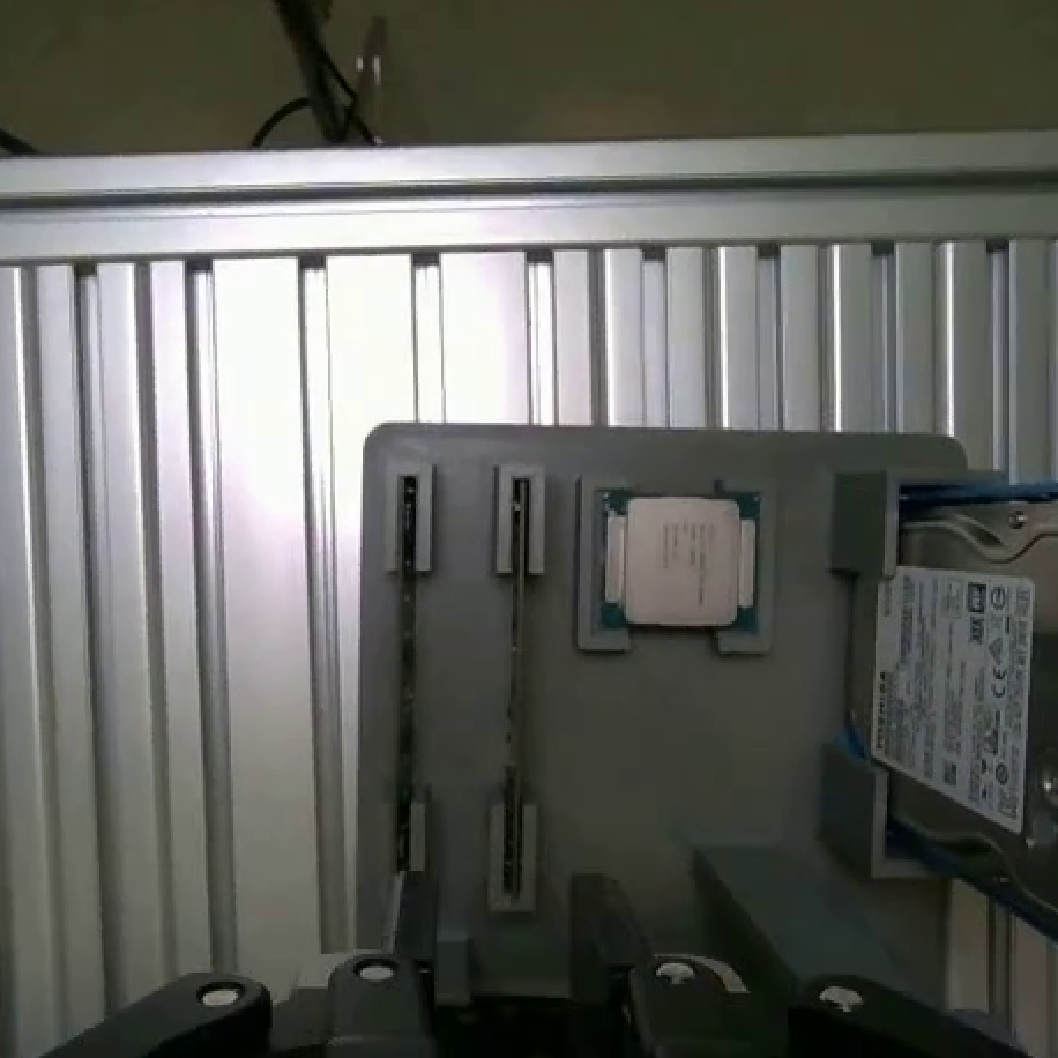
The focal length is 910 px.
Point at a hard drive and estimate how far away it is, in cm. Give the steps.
Position in the image: (992, 708)
Edge pixels: (1014, 490), (1014, 906)
Size in pixels = 906 − 490 = 416 px
True size ≈ 10.4 cm
Depth = focal length × true size ÷ size in pixels = 910 × 10.4 ÷ 416 = 22.8 cm
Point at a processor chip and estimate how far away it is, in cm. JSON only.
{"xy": [680, 562], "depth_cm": 29.8}
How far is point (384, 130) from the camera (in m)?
1.148
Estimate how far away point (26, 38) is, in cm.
116.9
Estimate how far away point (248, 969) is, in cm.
32.2
